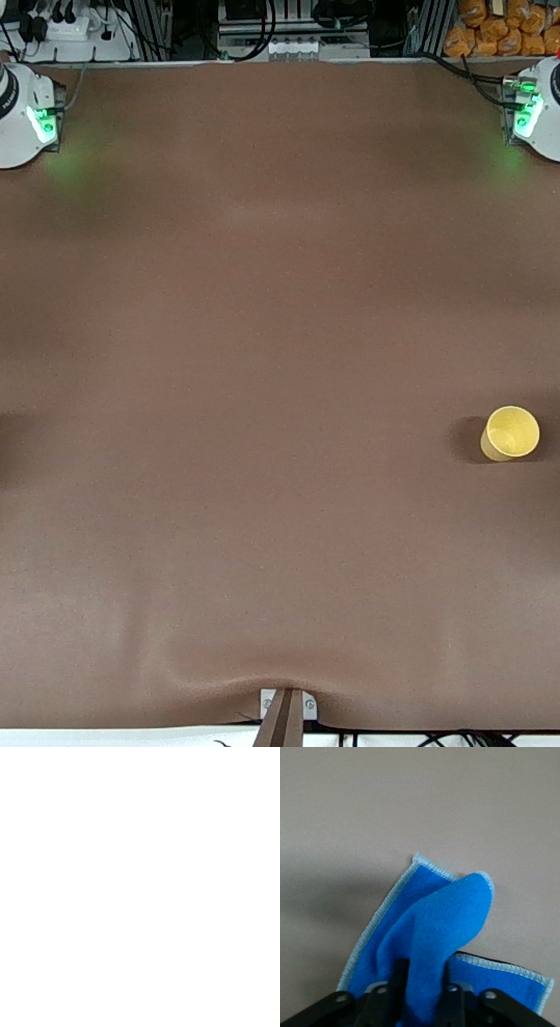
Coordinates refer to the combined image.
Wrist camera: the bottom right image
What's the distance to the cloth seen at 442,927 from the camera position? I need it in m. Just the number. 0.128
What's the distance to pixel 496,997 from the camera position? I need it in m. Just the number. 0.103
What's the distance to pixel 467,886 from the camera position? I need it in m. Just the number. 0.144
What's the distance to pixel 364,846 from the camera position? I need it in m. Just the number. 0.169
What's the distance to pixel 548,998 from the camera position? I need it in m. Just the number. 0.171
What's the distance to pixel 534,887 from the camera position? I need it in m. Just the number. 0.175
